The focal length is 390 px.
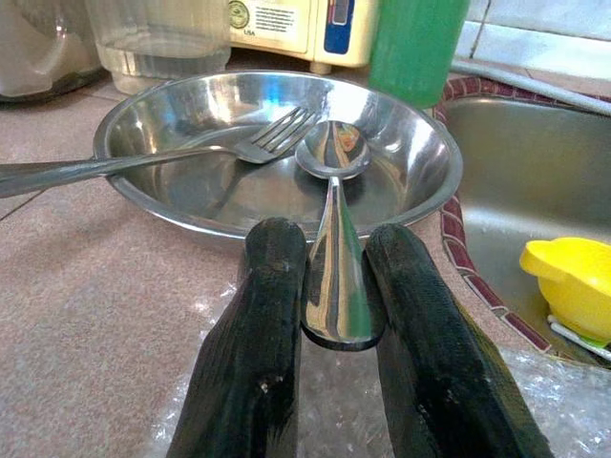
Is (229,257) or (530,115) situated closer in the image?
(229,257)

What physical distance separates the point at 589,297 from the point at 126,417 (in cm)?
34.2

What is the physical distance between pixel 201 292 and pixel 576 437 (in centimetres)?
11.8

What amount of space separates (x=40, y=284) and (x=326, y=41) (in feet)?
0.805

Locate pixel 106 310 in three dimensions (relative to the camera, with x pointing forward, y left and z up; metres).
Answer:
(0.132, 0.070, -0.028)

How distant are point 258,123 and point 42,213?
11.9 cm

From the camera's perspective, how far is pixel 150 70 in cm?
26.0

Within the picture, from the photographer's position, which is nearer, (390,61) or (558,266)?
(390,61)

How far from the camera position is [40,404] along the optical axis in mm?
106

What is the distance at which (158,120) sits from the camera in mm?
195

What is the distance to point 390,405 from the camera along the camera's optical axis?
0.251 feet

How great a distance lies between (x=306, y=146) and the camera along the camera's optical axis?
21.9 centimetres

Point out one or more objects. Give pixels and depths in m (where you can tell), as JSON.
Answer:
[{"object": "steel bowl", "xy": [278, 156], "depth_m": 0.226}, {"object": "spoon", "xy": [335, 206]}]

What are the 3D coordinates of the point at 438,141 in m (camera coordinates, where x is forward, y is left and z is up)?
(0.187, -0.064, 0.043)

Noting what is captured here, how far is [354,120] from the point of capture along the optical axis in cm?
22.6

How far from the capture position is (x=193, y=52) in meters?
0.264

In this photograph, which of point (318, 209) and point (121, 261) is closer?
point (121, 261)

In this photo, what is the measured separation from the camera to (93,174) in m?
0.135
